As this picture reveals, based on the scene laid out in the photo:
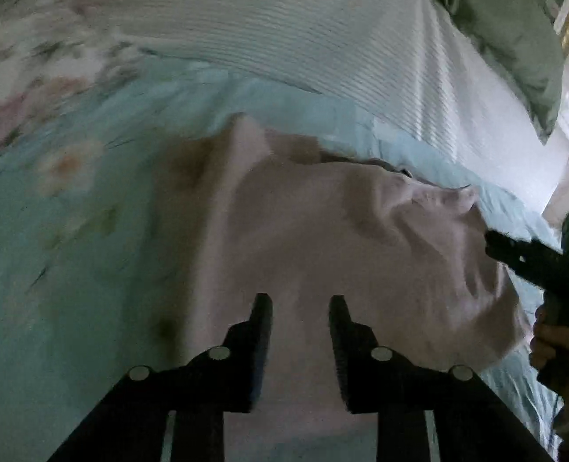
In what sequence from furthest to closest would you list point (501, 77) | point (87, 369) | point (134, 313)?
1. point (501, 77)
2. point (134, 313)
3. point (87, 369)

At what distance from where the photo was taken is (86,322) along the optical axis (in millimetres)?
141

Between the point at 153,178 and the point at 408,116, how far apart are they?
456 mm

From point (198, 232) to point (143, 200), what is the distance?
0.211 ft

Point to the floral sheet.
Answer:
(42,135)

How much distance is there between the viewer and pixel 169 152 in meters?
0.257

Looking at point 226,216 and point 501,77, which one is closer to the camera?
point 226,216

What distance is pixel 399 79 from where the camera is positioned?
1.302ft

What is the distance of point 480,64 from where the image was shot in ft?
1.201

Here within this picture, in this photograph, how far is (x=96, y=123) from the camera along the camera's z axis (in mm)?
246

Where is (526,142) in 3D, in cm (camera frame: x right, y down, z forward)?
(66.0, -24.7, 49.4)

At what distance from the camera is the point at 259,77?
395 millimetres

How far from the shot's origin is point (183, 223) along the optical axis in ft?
0.714

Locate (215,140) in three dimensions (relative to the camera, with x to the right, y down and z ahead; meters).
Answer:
(-0.074, -0.097, 0.273)

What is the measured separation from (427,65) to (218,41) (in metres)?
0.365

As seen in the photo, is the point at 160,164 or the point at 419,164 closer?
the point at 160,164

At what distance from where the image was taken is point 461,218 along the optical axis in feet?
1.200

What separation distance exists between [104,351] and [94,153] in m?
0.199
